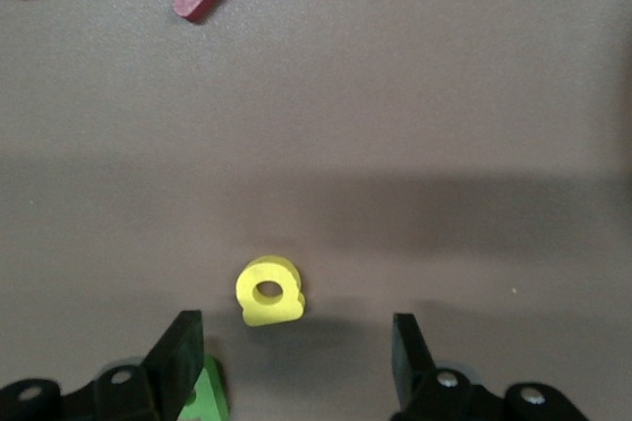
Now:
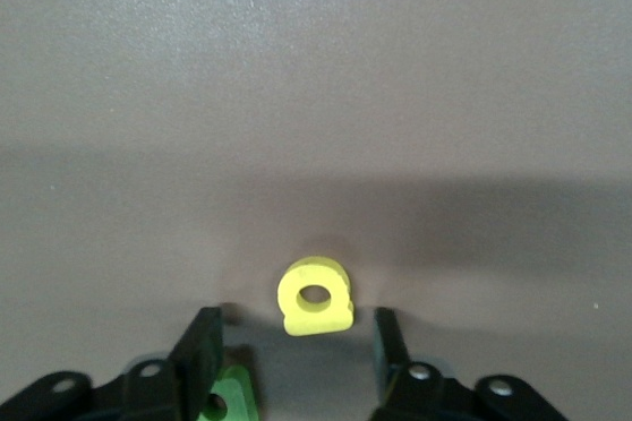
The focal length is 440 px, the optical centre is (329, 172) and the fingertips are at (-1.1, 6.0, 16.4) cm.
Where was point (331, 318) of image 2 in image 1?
[283, 309]
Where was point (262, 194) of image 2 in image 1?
[220, 201]
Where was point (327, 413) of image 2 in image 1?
[288, 395]
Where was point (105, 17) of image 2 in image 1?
[74, 49]
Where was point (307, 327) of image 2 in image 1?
[263, 318]
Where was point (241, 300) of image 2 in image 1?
[205, 295]
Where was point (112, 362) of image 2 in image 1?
[89, 354]
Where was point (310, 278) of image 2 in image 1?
[265, 275]
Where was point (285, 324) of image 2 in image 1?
[244, 316]
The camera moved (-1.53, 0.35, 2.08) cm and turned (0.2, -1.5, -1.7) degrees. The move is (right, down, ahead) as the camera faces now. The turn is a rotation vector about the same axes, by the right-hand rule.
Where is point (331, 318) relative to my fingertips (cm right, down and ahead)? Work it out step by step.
Same point in image 1: (283, 309)
Lens distortion: small
Without the rotation = (283, 309) rotated by (-0.2, 1.5, 1.7) degrees = (291, 309)
Parallax in x = 291 − 331 = -40 px
Pixels from centre = 291 − 329 = -38 px
Depth = (focal length × move right − pixels from centre × move ahead) ÷ parallax = (440 × (-1.53) − (-38) × 2.08) ÷ (-40) = (-673.2 − (-79.04)) ÷ (-40) = -594.16 ÷ (-40) = 14.9 cm
Right of the camera = (x − centre x) × depth ÷ focal length = (331 − 329) × 14.9 ÷ 440 = 0.1 cm
Down from the camera = (y − centre y) × depth ÷ focal length = (318 − 172) × 14.9 ÷ 440 = 4.9 cm
From the fingertips = (right, down, depth) − fingertips = (0.1, 4.9, 14.9) − (-1.1, 6.0, 16.4) = (1.2, -1.1, -1.5) cm
Between the fingers? maybe
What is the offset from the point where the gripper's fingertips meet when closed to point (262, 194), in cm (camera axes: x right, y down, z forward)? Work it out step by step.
Same point in image 1: (220, 201)
Lens distortion: small
Without the rotation = (220, 201) rotated by (-0.2, 1.5, 1.7) degrees = (231, 199)
Parallax in x = 231 − 262 = -31 px
Pixels from centre = 231 − 329 = -98 px
Depth = (focal length × move right − pixels from centre × move ahead) ÷ parallax = (440 × (-1.53) − (-98) × 2.08) ÷ (-31) = (-673.2 − (-203.84)) ÷ (-31) = -469.36 ÷ (-31) = 15.1 cm
Right of the camera = (x − centre x) × depth ÷ focal length = (262 − 329) × 15.1 ÷ 440 = -2.3 cm
Down from the camera = (y − centre y) × depth ÷ focal length = (194 − 172) × 15.1 ÷ 440 = 0.8 cm
From the fingertips = (right, down, depth) − fingertips = (-2.3, 0.8, 15.1) − (-1.1, 6.0, 16.4) = (-1.2, -5.2, -1.3) cm
Between the fingers? no
